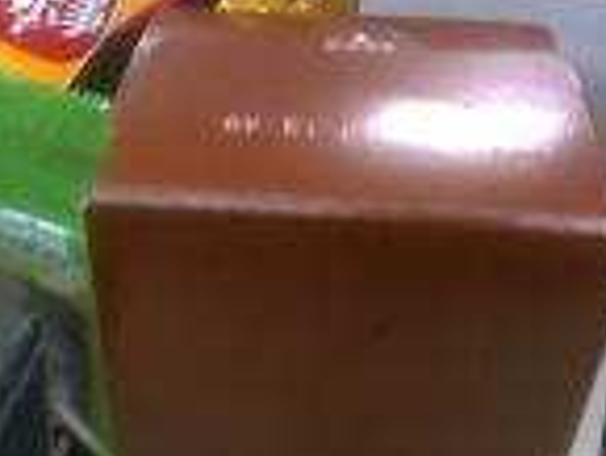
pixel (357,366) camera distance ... 9.6 centimetres
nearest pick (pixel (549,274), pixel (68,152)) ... pixel (549,274)
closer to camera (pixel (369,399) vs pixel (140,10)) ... pixel (369,399)
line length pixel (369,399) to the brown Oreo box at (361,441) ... 0.7 centimetres
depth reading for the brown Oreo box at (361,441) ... 10.2 centimetres
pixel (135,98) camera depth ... 9.9 centimetres
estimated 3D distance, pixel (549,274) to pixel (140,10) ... 12.9 centimetres
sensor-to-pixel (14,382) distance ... 8.6 centimetres
